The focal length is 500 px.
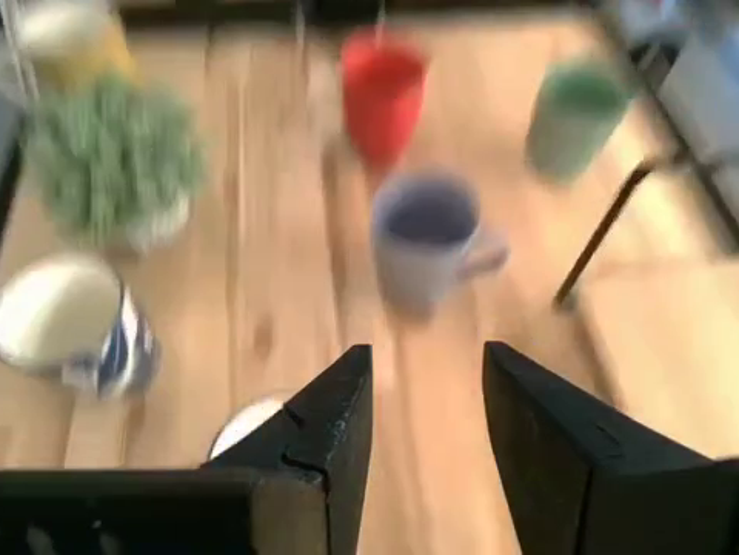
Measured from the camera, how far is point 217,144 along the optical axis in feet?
1.853

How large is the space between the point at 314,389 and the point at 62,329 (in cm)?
34.7

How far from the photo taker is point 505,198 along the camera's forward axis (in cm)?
53.2

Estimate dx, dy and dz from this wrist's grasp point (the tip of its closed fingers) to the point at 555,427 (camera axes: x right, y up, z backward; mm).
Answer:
(13, -2, 40)

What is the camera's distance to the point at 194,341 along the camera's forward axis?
0.444 meters

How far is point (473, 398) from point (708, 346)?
0.640 ft

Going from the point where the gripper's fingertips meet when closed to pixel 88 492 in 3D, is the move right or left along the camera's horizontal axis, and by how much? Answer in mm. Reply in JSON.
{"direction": "left", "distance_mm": 33}

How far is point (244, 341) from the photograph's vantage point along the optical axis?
0.445m

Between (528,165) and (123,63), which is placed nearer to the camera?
(123,63)

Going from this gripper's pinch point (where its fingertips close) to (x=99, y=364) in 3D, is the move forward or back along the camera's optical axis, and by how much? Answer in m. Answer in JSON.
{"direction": "forward", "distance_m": 0.228}

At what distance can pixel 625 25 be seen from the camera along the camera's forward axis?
2.181 ft

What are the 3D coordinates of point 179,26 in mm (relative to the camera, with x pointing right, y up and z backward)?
(-253, 334, -668)

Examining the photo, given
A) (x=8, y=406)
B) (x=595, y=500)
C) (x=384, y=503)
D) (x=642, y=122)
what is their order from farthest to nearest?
(x=642, y=122) > (x=8, y=406) > (x=384, y=503) > (x=595, y=500)

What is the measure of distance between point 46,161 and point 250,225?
18.0 cm

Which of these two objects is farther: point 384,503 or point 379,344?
point 379,344

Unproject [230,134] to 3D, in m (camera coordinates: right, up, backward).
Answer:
(-0.159, 0.163, -0.574)

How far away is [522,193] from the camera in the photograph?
21.06 inches

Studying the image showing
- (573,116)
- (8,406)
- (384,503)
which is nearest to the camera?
(384,503)

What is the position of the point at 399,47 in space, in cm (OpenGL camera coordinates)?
(3.0, 22.7, -49.0)

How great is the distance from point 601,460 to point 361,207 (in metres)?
0.475

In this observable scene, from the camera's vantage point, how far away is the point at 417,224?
451 millimetres

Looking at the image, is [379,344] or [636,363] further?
[379,344]

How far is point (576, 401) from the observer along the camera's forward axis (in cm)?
7.6

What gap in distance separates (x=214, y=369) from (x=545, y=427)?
0.397 meters

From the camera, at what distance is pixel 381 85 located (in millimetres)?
502

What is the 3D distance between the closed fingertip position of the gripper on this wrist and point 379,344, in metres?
0.339

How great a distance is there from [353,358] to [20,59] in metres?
0.551
